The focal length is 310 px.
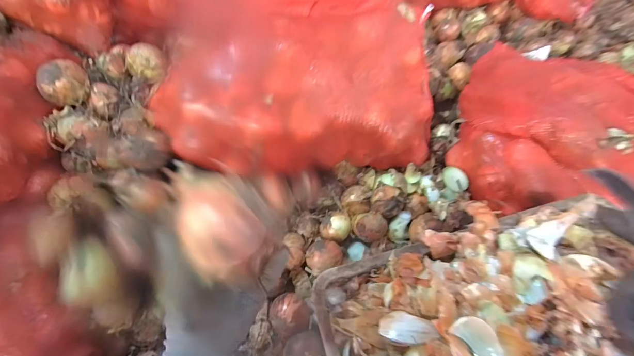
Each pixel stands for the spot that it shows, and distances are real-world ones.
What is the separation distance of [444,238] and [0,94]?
0.823 meters

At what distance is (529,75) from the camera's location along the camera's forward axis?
2.259 ft

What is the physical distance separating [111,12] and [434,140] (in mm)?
874

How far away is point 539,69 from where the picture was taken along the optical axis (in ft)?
2.245

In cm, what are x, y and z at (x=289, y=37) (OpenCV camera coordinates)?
(-5.9, -29.9, 66.1)

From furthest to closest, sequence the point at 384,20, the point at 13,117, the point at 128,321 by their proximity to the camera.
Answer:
the point at 384,20
the point at 128,321
the point at 13,117

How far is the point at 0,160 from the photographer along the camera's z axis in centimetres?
51.8

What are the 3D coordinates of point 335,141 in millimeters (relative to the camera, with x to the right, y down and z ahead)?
(40, -80, 680)

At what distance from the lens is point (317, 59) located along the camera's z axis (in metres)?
0.661

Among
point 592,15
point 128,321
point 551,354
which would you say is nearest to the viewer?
point 551,354

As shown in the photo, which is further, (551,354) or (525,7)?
(525,7)

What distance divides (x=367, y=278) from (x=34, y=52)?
2.714 ft

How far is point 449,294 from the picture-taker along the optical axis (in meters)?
0.410

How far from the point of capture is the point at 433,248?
48.8cm

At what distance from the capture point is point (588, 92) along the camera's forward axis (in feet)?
1.996

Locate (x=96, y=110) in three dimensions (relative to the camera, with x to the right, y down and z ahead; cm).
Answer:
(-46.4, -14.3, 65.4)

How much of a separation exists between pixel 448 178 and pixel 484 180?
7.9 cm

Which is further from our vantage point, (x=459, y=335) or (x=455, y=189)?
(x=455, y=189)

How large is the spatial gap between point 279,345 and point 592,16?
132.2 centimetres

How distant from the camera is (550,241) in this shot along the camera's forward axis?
0.462 metres

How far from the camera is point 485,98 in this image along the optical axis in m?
0.754

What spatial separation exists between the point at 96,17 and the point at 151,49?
0.476 ft

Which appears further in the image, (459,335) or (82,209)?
(82,209)
